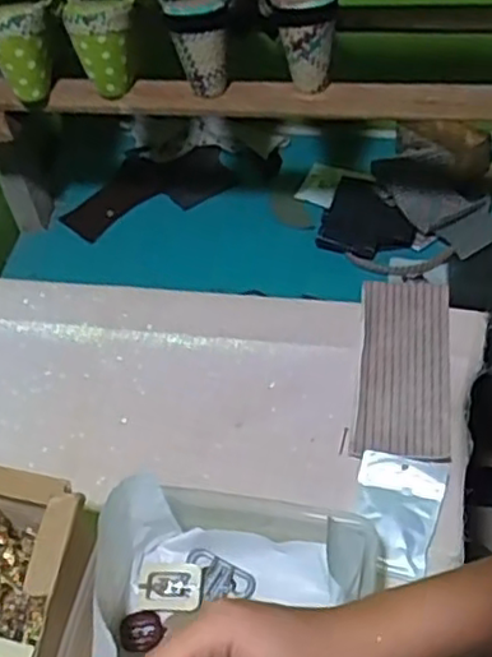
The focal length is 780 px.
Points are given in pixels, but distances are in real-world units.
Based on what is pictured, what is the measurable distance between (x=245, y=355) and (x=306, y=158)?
20.18 inches

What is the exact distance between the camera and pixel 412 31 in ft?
2.988

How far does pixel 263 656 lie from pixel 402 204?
2.582 feet

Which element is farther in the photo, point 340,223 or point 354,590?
point 340,223

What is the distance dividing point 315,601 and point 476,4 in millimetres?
687

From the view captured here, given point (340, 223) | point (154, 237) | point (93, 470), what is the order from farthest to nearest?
point (154, 237)
point (340, 223)
point (93, 470)

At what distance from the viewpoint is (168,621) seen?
1.852 ft

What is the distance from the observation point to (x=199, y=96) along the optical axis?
31.80 inches

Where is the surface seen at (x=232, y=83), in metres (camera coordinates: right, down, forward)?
(-0.013, -0.245, 0.812)

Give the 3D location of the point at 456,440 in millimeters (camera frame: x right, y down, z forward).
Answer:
(179, 95, 654)

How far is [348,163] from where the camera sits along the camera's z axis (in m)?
1.165

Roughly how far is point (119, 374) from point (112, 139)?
0.593m

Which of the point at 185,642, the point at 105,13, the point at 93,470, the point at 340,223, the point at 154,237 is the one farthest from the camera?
the point at 154,237

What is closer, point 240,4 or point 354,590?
point 354,590

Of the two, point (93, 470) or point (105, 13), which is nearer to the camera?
point (93, 470)

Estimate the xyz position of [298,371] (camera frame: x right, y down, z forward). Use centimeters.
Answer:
(4.8, 4.0, 71.1)

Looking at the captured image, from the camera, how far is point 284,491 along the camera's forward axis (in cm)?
64.7

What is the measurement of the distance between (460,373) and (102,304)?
34.5cm

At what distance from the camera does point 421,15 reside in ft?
2.980

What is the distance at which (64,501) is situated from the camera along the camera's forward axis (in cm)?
52.3

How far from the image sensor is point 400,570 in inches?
22.97

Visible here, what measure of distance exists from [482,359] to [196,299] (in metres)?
0.275

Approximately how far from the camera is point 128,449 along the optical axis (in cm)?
68.2
